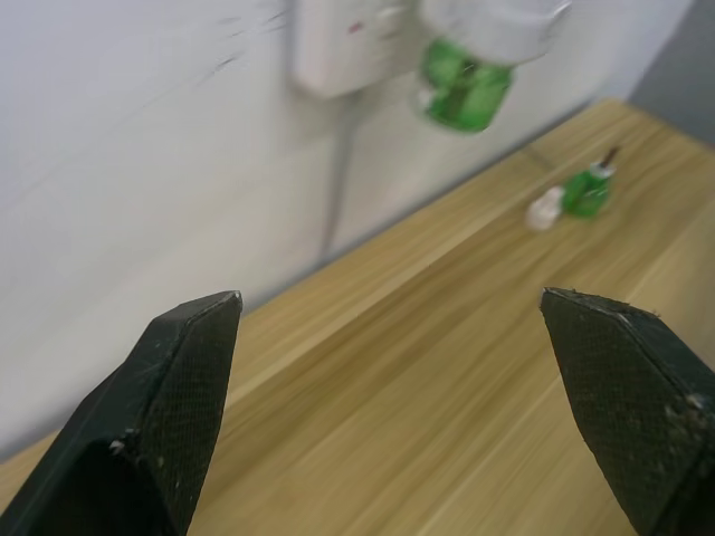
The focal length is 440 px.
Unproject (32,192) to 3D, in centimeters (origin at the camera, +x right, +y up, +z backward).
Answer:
(-12.6, 2.9, -16.9)

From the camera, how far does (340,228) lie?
0.357m

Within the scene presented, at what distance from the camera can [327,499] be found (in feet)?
0.879

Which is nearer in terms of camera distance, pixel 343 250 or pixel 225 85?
pixel 225 85

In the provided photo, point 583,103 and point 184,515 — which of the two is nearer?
point 184,515

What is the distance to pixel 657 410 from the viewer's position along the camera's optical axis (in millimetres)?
64

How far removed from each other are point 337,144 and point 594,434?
231mm

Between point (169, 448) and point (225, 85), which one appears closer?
point (169, 448)

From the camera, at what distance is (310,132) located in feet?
0.831

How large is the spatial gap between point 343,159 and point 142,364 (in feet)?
0.794

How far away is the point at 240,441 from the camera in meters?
0.286

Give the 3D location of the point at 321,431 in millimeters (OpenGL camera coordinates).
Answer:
(-24, -110, -293)

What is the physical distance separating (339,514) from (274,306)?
0.517 feet

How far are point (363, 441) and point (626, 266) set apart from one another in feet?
0.992

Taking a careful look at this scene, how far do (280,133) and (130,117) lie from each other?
0.081 m

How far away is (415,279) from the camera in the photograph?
1.248 feet

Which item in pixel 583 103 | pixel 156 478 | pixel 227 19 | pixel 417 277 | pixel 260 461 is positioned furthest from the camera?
pixel 583 103

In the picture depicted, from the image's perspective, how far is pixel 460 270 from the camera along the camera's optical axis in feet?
1.283

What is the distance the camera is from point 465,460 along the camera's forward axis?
0.942ft

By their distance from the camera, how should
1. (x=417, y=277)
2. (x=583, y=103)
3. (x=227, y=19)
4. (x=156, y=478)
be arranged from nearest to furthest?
1. (x=156, y=478)
2. (x=227, y=19)
3. (x=417, y=277)
4. (x=583, y=103)

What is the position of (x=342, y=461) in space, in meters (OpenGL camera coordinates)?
(-0.010, -0.125, -0.282)

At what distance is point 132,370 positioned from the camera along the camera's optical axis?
65 millimetres
